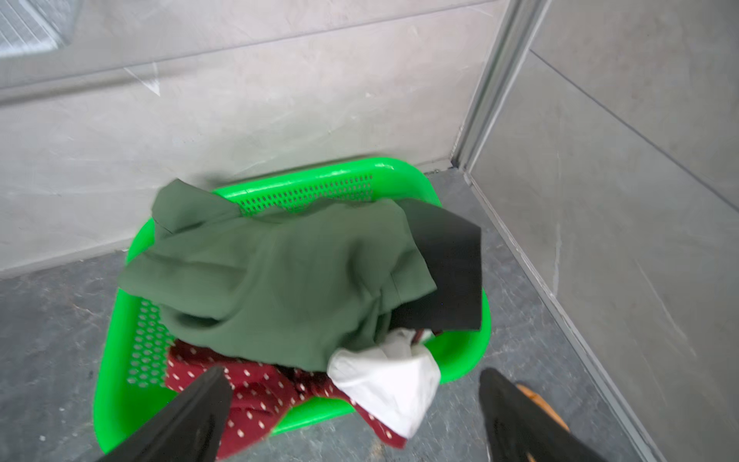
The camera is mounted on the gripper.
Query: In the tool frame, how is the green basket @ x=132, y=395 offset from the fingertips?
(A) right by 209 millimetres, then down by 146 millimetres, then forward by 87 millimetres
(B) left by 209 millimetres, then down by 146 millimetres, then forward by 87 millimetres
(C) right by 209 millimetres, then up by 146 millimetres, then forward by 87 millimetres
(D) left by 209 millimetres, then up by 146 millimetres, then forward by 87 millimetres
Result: (B)
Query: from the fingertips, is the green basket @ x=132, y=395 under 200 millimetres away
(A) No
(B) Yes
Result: (A)
